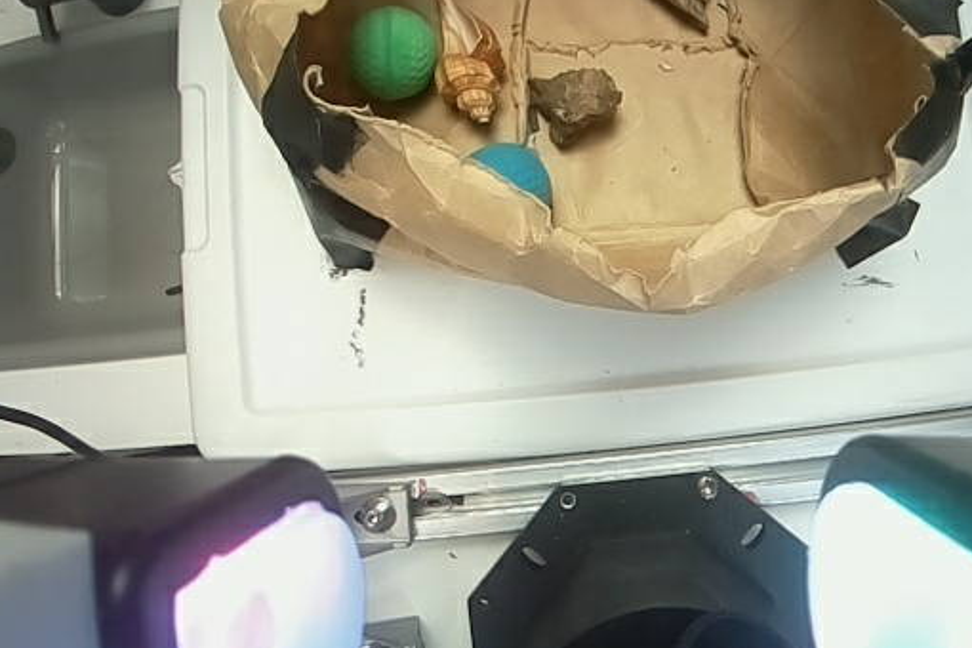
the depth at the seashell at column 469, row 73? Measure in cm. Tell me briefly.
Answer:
I'd estimate 26.9 cm.
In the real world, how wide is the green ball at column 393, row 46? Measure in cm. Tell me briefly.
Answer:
It's about 3.6 cm across.
